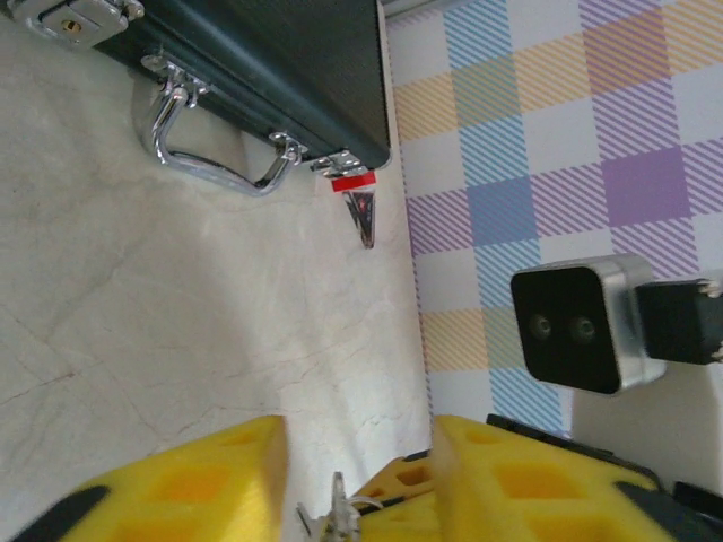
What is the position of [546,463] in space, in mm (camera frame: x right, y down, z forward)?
(31, 31, 70)

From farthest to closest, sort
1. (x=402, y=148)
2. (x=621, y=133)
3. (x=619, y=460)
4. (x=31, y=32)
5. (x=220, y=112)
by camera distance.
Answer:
(x=402, y=148) → (x=621, y=133) → (x=220, y=112) → (x=31, y=32) → (x=619, y=460)

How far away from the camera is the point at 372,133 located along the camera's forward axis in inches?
12.92

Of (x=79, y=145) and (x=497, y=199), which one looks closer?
(x=79, y=145)

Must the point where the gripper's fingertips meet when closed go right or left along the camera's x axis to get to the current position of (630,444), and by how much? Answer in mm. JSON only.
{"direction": "right", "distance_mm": 88}

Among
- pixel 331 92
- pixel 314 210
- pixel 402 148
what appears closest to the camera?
pixel 331 92

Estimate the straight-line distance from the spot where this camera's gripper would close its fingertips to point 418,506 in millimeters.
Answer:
35

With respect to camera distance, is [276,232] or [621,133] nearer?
[276,232]

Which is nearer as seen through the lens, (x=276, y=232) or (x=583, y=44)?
(x=276, y=232)

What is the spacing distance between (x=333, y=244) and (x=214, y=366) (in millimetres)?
182

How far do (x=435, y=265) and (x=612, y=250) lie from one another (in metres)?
0.235

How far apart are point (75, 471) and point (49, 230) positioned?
0.094 metres

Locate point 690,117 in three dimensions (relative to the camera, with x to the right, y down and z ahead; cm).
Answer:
(41.2, -19.0, 53.8)

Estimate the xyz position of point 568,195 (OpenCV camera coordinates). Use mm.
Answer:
(288, -103, 594)

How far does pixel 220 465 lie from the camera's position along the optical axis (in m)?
0.070

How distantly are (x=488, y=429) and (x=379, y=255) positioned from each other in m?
0.419

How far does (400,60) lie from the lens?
685 mm

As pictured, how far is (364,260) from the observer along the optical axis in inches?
17.91

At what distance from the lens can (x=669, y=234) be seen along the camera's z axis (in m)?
0.548

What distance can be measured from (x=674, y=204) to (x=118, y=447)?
0.634 metres

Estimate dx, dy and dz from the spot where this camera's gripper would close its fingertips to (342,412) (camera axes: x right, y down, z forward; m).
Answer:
(-0.011, 0.083, 0.281)

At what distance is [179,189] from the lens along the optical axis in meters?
0.235

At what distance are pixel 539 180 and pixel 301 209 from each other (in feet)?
1.313

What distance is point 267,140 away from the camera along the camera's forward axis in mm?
291

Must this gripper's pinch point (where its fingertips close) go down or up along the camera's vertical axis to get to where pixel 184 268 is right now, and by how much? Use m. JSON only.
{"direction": "up", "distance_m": 0.037}

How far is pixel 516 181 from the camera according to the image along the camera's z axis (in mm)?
620

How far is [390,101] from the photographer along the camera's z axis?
0.611 m
